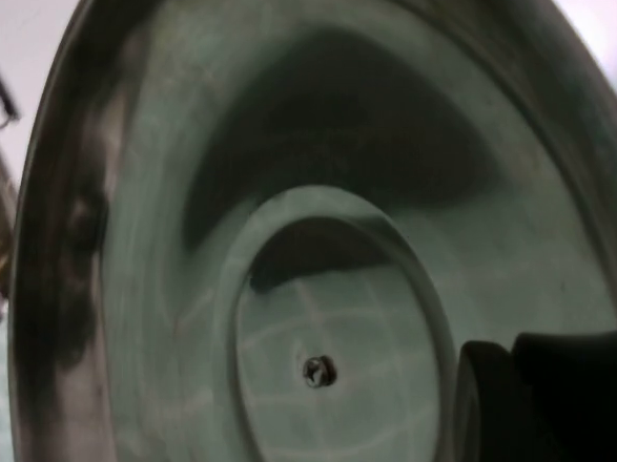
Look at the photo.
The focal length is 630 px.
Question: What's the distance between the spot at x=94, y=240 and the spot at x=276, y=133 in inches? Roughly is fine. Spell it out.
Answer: three inches

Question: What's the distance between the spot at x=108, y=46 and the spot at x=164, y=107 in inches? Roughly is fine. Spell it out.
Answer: one inch

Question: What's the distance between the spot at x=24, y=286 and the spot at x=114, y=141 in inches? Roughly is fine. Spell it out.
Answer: three inches

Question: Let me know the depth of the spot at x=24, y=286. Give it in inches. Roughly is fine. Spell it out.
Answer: nine inches

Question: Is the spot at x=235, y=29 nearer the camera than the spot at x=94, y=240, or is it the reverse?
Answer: the spot at x=235, y=29

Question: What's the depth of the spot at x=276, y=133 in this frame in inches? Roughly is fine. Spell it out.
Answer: eight inches

